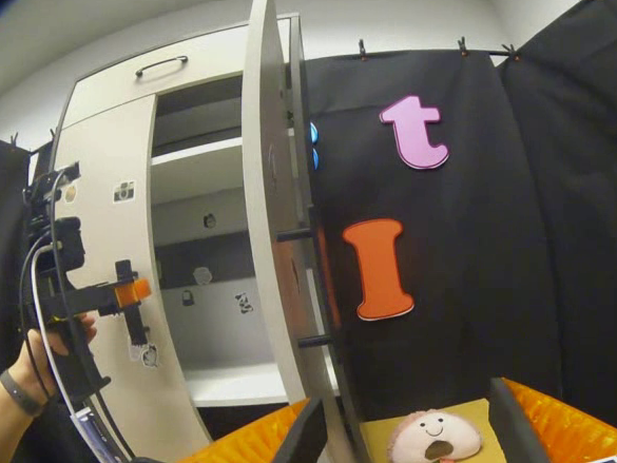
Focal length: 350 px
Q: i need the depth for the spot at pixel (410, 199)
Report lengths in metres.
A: 0.947 m.
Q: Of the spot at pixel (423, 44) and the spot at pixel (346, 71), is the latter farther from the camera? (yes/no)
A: No.
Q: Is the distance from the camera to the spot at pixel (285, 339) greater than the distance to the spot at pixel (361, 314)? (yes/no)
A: No.
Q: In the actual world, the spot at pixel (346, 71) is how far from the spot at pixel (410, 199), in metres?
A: 0.574 m.
